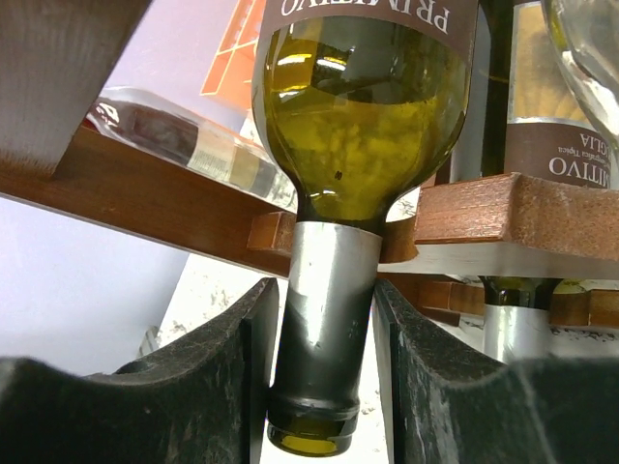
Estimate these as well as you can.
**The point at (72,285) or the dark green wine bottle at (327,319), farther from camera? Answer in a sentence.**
Between the point at (72,285) and the dark green wine bottle at (327,319), the one lying at greater depth is the point at (72,285).

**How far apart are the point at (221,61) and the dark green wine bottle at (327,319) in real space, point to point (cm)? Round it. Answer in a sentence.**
The straight-line distance between the point at (221,61) and the dark green wine bottle at (327,319) is 56 cm.

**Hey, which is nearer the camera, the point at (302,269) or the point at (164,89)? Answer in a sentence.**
From the camera's viewpoint, the closer of the point at (302,269) and the point at (164,89) is the point at (302,269).

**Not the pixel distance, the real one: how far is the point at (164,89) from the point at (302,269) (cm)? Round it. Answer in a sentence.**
The vector from the point at (164,89) to the point at (302,269) has a length of 63 cm.

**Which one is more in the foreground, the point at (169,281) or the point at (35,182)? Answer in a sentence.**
Of the two, the point at (169,281) and the point at (35,182), the one nearest the camera is the point at (35,182).

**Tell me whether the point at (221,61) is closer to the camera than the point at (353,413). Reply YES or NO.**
NO

